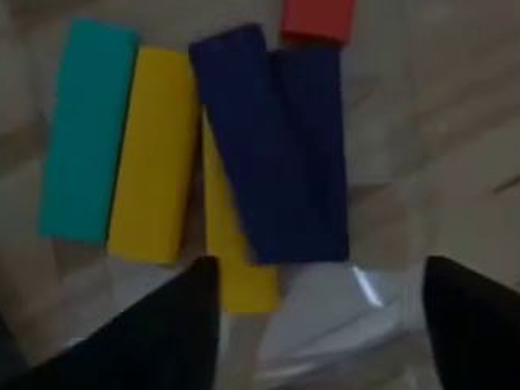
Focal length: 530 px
<question>Could you estimate how far the blue block @ (x=96, y=64) is from the camera?</question>
<answer>about 18.1 centimetres</answer>
<question>Jaw opening for the blue block @ (x=96, y=64)?</question>
<answer>about 2.5 centimetres</answer>
<question>Tell me the actual length of the blue block @ (x=96, y=64).</question>
<answer>about 7.5 centimetres</answer>
